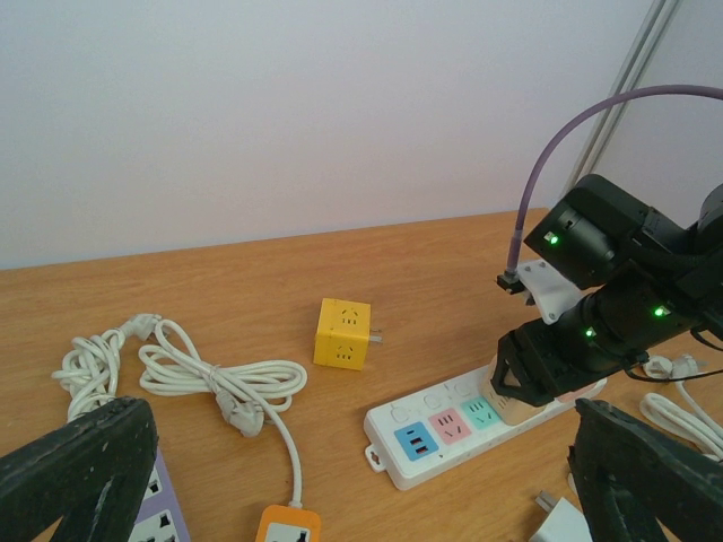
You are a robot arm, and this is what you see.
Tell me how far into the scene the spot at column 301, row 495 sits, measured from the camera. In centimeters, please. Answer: about 39.4 centimeters
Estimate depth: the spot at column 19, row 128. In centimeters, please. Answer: about 48.5 centimeters
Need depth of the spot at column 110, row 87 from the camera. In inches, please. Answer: about 19.5 inches
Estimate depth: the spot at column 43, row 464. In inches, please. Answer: about 2.5 inches
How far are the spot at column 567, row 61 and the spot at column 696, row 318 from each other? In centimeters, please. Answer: about 59.2 centimeters
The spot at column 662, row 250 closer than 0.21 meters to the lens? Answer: no
